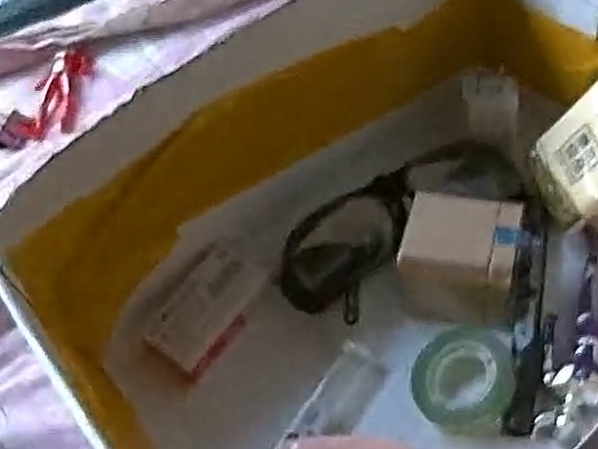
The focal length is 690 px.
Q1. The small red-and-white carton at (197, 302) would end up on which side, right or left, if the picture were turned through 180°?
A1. right

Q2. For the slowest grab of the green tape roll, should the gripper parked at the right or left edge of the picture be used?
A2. left

